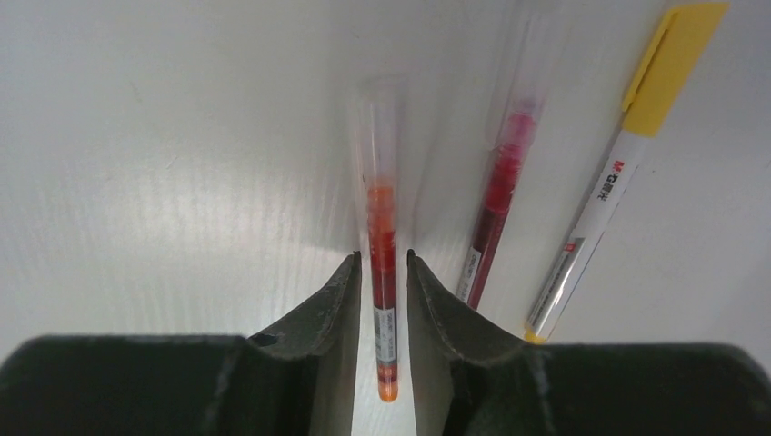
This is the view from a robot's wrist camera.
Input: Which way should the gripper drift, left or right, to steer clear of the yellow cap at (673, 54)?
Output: Left.
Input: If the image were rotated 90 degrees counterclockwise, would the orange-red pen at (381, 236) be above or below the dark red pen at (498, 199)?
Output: Below.
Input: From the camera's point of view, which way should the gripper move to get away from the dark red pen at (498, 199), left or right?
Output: Left.
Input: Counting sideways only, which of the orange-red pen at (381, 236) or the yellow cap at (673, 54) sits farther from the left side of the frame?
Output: The yellow cap.
